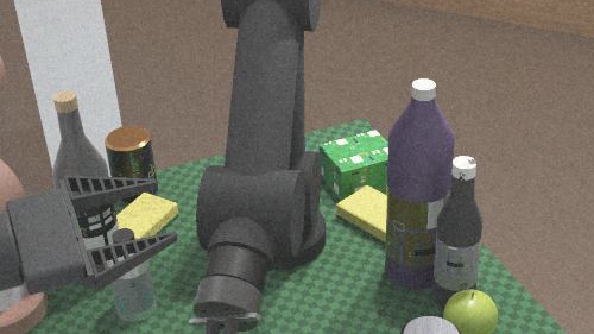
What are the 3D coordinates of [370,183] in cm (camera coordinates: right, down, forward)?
(11.9, 2.7, 152.0)

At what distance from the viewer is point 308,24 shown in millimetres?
1222

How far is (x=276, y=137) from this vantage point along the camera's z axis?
115.8 centimetres

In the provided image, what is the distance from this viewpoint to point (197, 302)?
3.507 ft

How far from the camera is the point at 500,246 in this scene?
280.8 centimetres

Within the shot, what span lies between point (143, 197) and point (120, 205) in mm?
55

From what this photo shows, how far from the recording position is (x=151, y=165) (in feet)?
4.994

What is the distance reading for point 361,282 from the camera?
135.8 centimetres

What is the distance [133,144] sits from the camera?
148.6 cm

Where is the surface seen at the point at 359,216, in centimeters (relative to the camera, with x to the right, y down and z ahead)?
(9.6, 7.7, 144.3)

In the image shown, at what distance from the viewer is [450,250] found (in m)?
1.241

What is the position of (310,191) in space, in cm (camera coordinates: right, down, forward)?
(1.9, 3.5, 132.2)

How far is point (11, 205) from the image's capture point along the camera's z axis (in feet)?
2.970

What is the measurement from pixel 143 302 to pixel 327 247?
11.82 inches
